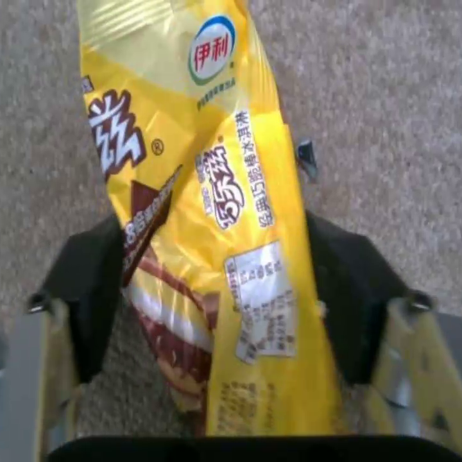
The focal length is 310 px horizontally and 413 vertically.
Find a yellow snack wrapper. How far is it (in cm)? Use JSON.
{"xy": [191, 135], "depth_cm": 10.3}
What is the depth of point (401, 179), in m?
0.13
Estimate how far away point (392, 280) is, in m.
0.08
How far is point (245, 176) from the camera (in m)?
0.10
